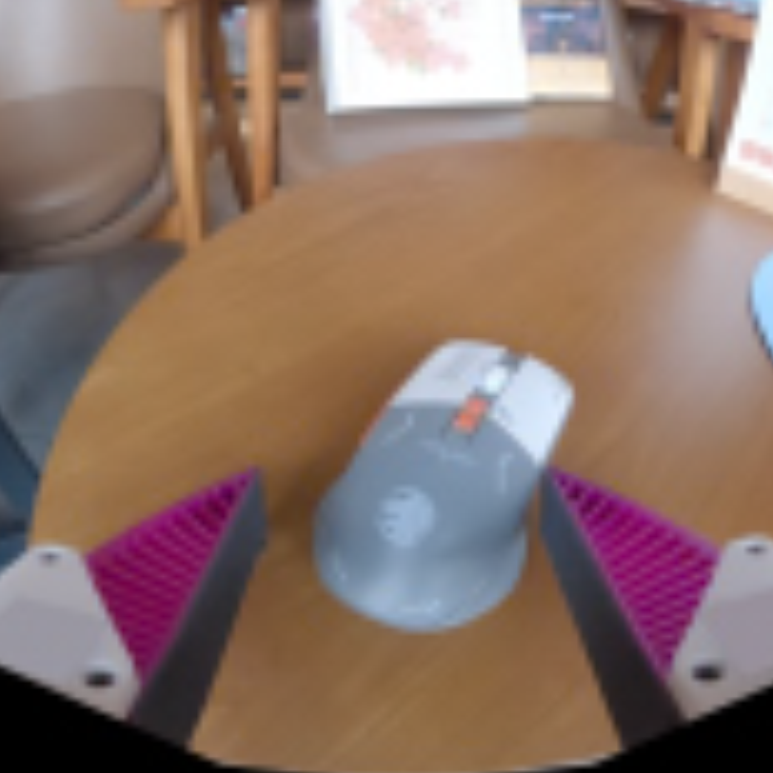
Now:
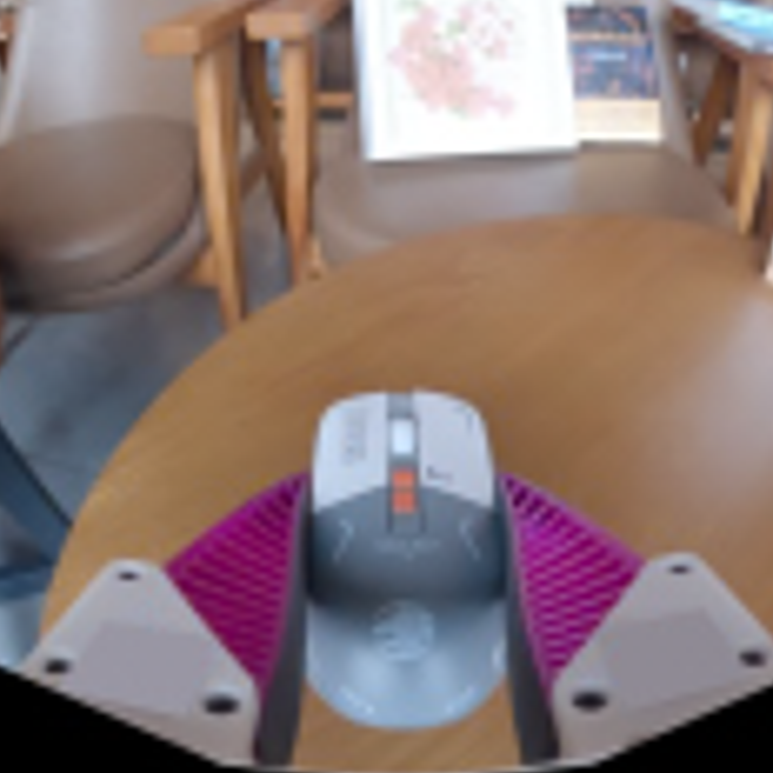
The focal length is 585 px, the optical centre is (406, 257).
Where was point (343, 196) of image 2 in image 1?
[307, 144]
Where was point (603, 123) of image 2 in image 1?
[553, 78]
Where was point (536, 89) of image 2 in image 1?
[489, 47]
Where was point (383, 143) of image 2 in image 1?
[344, 95]
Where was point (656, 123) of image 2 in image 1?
[604, 78]
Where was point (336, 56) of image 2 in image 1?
[290, 37]
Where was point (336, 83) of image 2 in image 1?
[290, 64]
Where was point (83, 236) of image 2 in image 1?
[55, 187]
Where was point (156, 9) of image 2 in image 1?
out of view
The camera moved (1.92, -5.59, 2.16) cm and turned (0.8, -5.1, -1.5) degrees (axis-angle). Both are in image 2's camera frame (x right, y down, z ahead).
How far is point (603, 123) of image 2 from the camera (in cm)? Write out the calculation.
Match in image 1: (553, 78)
Lens distortion: too large to triangulate
Depth by eye ≈ 77.3 cm
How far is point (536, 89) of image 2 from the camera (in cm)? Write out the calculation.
Match in image 1: (489, 47)
Lens distortion: too large to triangulate
Depth by eye ≈ 73.6 cm
